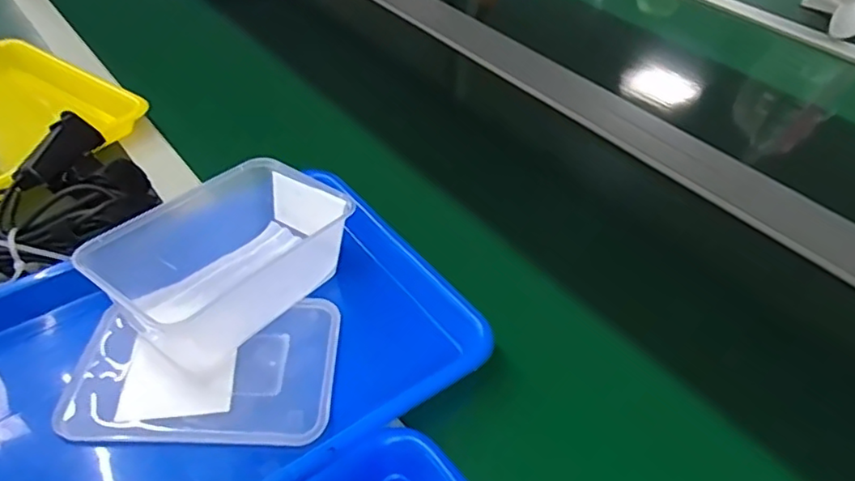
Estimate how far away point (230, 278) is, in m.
0.411
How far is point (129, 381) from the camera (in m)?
0.398
